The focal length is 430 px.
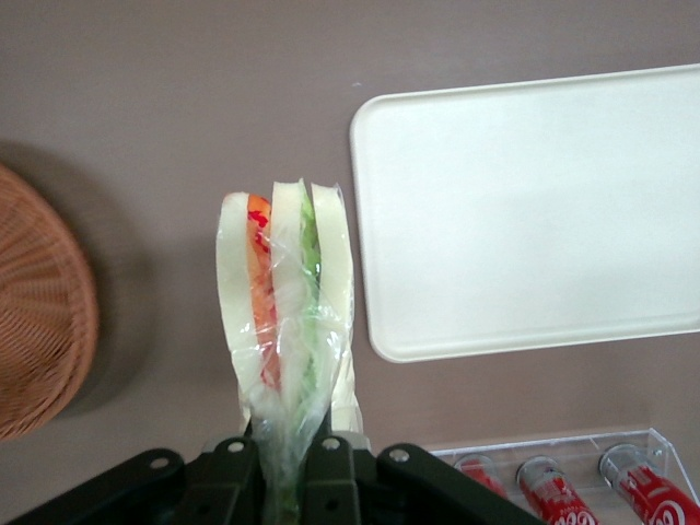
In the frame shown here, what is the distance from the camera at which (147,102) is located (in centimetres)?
39.5

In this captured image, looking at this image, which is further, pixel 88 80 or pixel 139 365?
pixel 139 365

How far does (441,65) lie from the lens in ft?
1.283

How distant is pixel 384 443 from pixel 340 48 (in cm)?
41.6

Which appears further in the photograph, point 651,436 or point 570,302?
point 651,436

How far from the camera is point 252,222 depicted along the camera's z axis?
15.8 centimetres

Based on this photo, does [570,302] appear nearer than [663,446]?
Yes

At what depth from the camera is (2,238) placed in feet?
1.319

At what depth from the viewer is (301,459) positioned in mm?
120

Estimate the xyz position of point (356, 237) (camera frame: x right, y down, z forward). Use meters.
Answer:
(0.003, -0.030, 0.427)

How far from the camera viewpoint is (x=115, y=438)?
1.557ft

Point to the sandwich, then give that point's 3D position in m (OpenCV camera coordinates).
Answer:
(287, 301), at (-0.022, 0.011, 0.144)

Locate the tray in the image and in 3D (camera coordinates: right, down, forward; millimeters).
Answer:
(536, 209), at (183, -59, 421)

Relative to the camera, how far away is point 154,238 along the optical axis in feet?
1.390

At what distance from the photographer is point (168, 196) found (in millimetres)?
415

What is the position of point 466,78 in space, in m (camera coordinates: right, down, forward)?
(0.106, -0.177, 0.394)

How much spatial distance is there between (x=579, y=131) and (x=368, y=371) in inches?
12.62

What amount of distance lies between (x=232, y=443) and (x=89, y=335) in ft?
1.119

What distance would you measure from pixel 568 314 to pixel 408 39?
0.319 metres
